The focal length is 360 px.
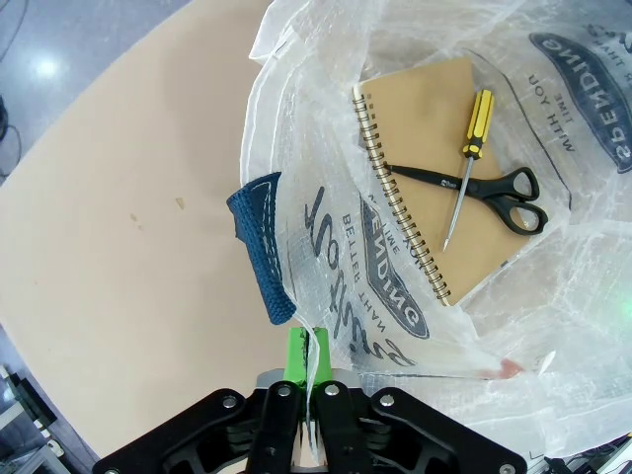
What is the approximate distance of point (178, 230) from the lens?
312mm

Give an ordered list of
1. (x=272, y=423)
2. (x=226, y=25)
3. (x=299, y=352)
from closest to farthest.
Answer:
(x=272, y=423), (x=299, y=352), (x=226, y=25)

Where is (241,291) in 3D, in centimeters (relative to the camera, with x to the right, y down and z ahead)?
(-7.6, 3.3, 32.4)

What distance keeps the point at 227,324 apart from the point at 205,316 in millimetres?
22

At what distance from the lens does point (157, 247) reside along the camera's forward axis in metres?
0.313

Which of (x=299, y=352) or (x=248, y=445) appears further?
(x=299, y=352)

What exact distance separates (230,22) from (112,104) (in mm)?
143

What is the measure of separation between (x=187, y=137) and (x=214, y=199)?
6.5 cm

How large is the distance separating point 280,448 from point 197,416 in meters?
0.029

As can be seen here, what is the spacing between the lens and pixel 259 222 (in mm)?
127

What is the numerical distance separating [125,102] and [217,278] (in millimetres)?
200

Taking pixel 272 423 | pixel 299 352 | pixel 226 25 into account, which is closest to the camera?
pixel 272 423

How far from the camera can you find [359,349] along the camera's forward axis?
0.502 feet

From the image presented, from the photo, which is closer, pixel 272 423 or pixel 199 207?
pixel 272 423

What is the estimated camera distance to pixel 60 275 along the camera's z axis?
310 millimetres

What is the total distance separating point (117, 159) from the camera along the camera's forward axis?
299mm

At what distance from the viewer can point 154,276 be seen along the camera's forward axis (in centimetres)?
31.6

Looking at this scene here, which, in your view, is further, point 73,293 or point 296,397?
point 73,293

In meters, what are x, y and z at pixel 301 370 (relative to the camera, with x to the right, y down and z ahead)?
(-0.007, 0.039, 0.118)

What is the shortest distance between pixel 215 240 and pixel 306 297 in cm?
20.5

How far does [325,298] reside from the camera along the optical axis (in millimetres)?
142

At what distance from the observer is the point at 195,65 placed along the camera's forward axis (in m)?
0.292

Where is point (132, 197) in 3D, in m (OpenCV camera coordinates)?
(-0.182, -0.056, 0.305)
